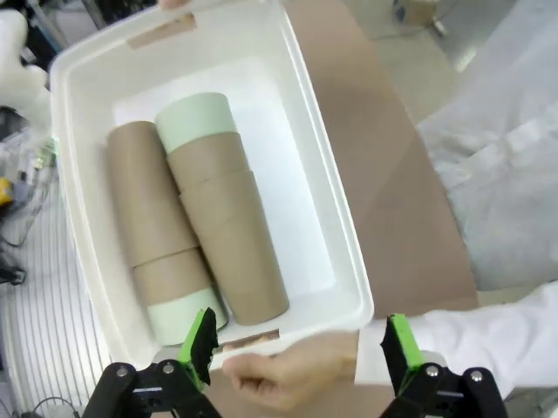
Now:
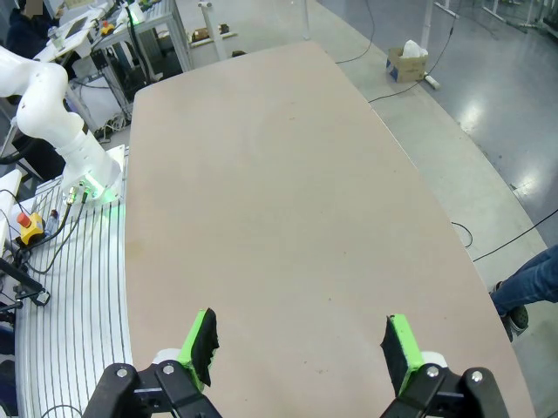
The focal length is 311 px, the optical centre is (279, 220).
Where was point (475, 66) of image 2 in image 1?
[486, 20]
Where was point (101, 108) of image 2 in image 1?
[77, 32]
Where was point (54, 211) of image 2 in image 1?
[23, 173]
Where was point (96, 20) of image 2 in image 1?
out of view
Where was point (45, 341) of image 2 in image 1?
[26, 323]
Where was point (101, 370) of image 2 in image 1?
[86, 357]
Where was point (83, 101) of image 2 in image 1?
[58, 26]
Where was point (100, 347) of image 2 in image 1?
[83, 331]
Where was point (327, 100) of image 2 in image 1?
[341, 63]
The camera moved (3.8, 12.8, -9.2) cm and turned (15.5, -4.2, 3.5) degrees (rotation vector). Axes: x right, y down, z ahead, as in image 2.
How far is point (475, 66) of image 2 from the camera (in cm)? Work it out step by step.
Same point in image 1: (486, 20)
Lens distortion: too large to triangulate
Depth by eye ≈ 224.2 cm
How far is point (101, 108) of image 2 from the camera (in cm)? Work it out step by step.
Same point in image 1: (77, 32)
Lens distortion: too large to triangulate
Depth by eye ≈ 221.3 cm
